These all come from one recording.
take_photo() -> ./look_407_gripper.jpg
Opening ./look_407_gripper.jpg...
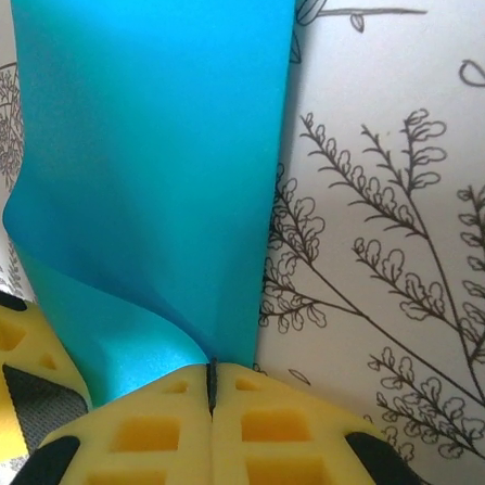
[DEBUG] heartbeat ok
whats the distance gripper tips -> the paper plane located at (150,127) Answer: Something like 5.8 centimetres.
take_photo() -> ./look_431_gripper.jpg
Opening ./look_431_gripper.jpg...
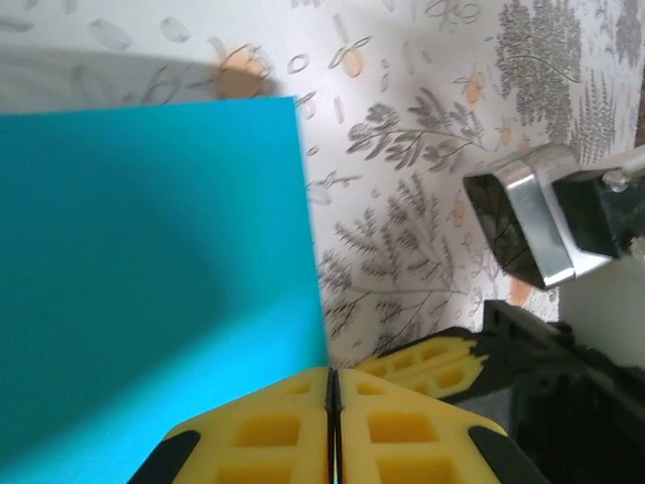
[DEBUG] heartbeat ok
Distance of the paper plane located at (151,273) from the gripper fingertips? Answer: That's about 5.2 centimetres.
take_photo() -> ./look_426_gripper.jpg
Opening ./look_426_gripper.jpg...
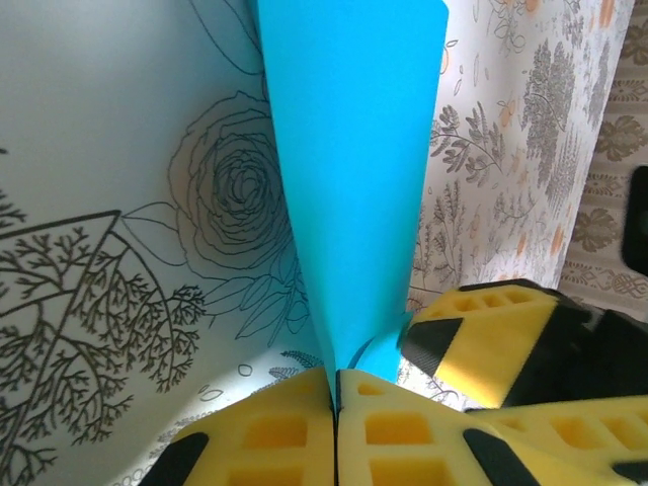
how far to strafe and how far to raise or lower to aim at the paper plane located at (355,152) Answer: 0.5 centimetres to the right and 4.8 centimetres up, roughly.
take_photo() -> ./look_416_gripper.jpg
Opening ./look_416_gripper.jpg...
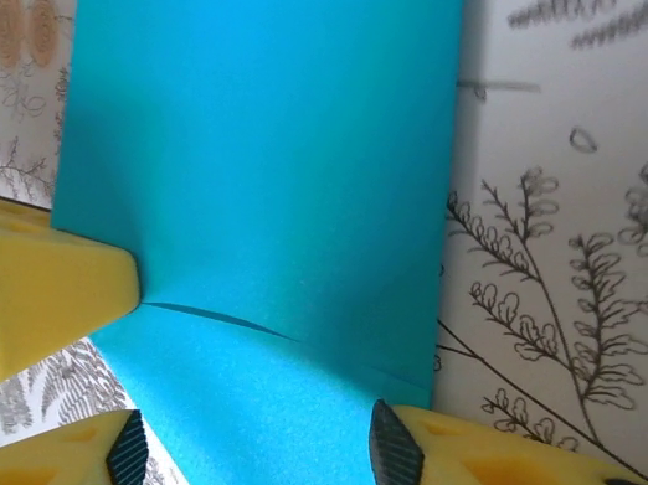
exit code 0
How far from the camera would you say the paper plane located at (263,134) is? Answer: 10.8 centimetres, roughly.
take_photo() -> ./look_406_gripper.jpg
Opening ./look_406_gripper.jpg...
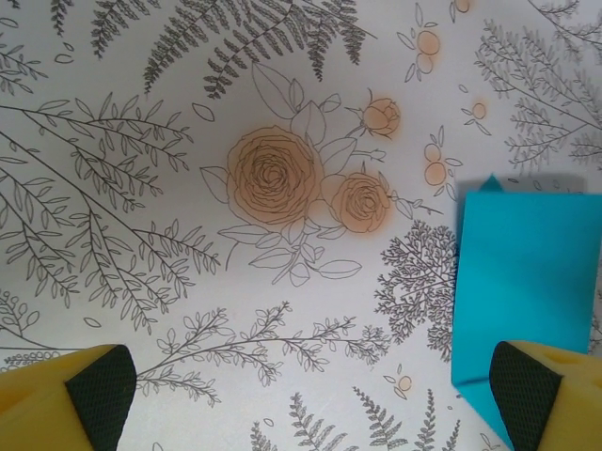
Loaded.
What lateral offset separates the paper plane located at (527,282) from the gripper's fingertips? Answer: 12.0 centimetres to the right, more or less.
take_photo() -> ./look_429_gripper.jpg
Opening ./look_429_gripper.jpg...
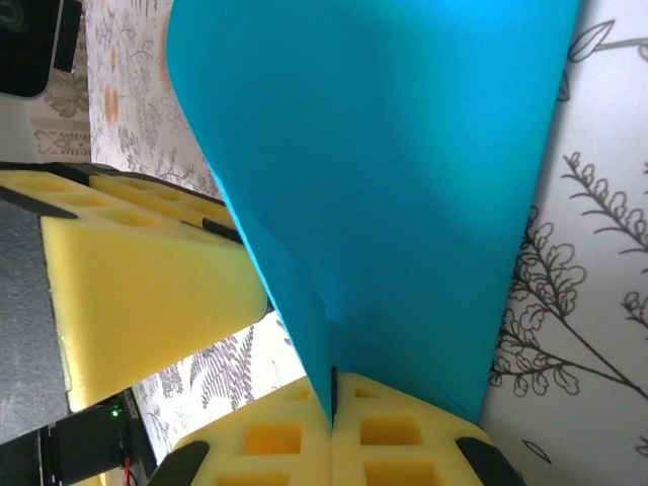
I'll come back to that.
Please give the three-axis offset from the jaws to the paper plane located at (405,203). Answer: The move is 1.4 centimetres to the right, 4.6 centimetres up and 0.4 centimetres forward.
